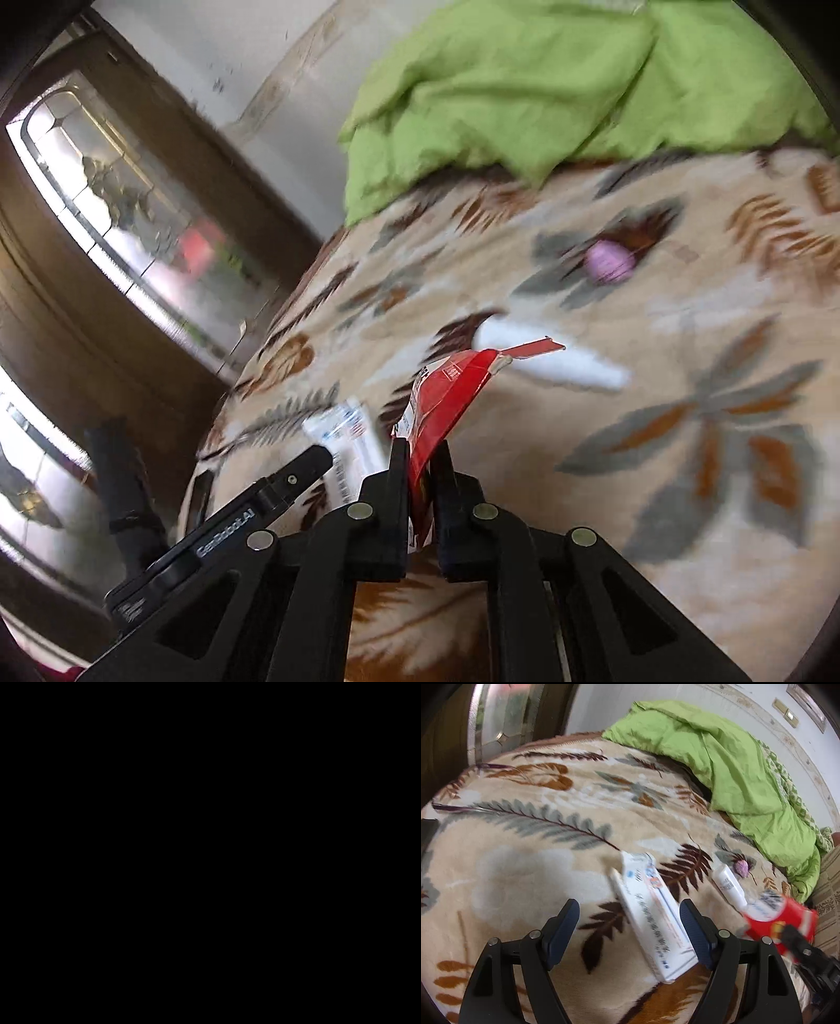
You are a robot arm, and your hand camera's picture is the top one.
I want to know how far the scrap seen at (610, 262) is from the camera. Use mm.
Answer: Roughly 193 millimeters
How far is the point at (594, 140) from where the picture was taken in mm?
Answer: Roughly 283 millimeters
Which is the far one, the point at (234, 162) or the red snack wrapper seen at (446, 400)?
Answer: The point at (234, 162)
Looking at this photo, what's the depth of the point at (426, 586) in mm?
Answer: Roughly 144 millimeters
How much distance separates the camera from the point at (628, 347) in mm?
Answer: Roughly 166 millimeters
What margin of depth does the point at (640, 446) have over the point at (493, 561) in mm?
Answer: Roughly 66 millimeters
